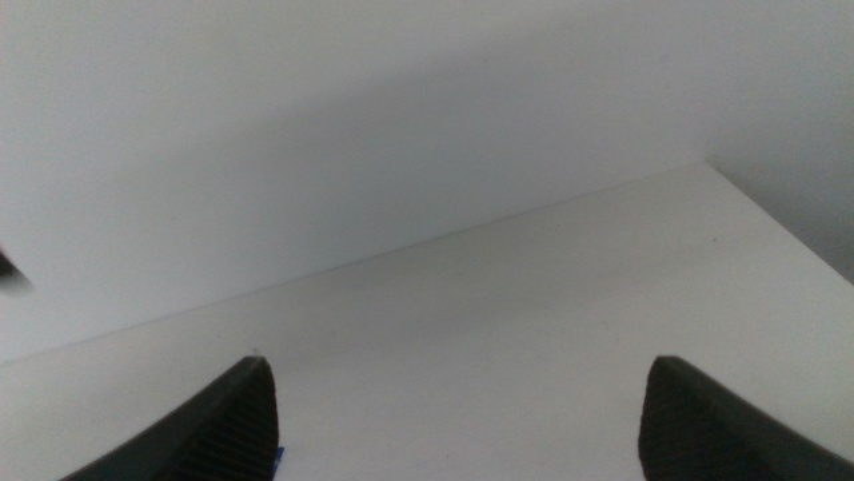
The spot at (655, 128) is 5.1 cm above the table.
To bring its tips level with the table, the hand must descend 19.5 cm.
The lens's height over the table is 27.3 cm.
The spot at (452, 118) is 12.7 cm above the table.
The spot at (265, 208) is 9.5 cm above the table.
